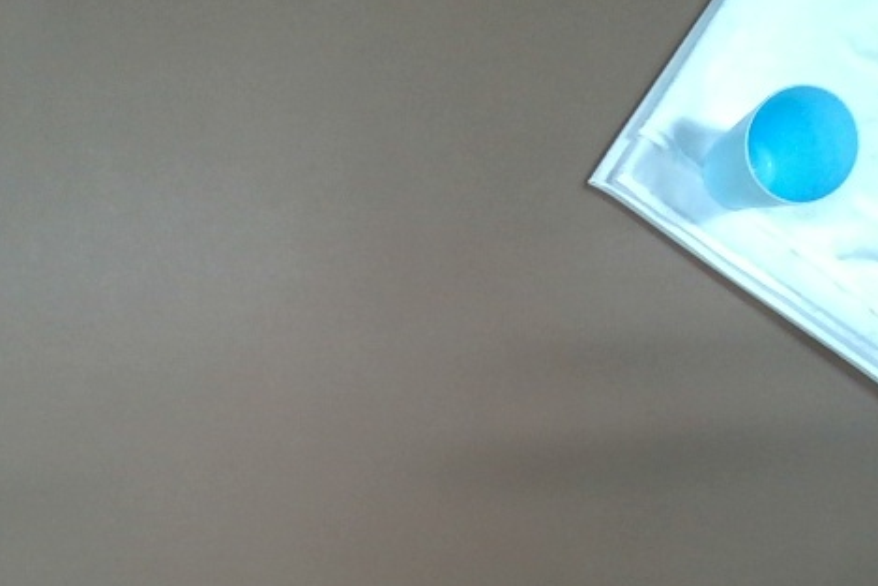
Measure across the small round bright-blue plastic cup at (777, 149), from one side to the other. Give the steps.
Real span ≈ 7.9 cm
Edges: (748, 114), (818, 197)
Span in pixels = √((818 − 748)² + (197 − 114)²) = 109 px
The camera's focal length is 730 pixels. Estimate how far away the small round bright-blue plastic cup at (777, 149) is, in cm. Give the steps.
Distance from the camera = focal length × real span ÷ span in pixels = 730 × 7.9 ÷ 109 = 52.9 cm
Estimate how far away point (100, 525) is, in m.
0.569
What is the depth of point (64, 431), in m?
0.561
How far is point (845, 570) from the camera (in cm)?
58.5
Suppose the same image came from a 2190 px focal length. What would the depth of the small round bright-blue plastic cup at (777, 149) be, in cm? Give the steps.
Distance from the camera = focal length × real span ÷ span in pixels = 2190 × 7.9 ÷ 109 = 158.7 cm
